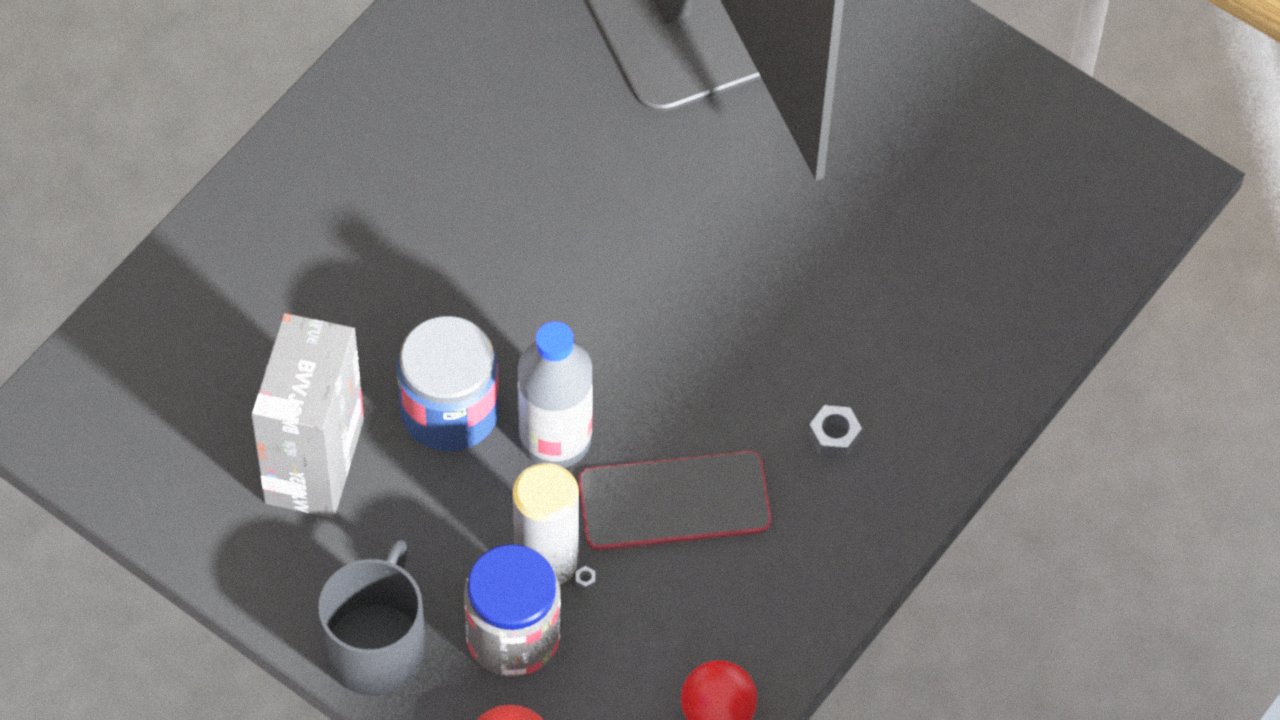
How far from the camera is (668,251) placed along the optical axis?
11.254 feet

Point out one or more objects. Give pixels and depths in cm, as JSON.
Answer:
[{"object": "nut", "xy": [585, 572], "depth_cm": 327.4}, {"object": "jar", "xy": [512, 610], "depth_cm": 314.6}]

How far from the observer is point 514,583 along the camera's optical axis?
10.361ft

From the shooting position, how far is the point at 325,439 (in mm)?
3174

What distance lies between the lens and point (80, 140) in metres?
4.488

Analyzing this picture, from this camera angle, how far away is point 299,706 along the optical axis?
415.3cm

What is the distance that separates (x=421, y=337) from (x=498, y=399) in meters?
0.098

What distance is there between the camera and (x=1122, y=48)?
4573mm

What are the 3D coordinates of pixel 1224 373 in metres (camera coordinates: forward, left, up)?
(4.366, -0.657, -0.015)

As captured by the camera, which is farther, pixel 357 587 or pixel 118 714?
pixel 118 714

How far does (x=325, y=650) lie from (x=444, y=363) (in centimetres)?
26.1

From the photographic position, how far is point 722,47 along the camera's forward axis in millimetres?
3522

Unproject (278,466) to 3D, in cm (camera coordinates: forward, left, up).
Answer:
(323.4, 30.1, -8.9)

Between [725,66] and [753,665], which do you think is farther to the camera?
[725,66]

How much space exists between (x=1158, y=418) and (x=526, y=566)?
1.355m

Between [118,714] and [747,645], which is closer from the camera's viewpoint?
[747,645]

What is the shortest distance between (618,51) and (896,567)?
56.3 cm

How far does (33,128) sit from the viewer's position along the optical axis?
14.747ft
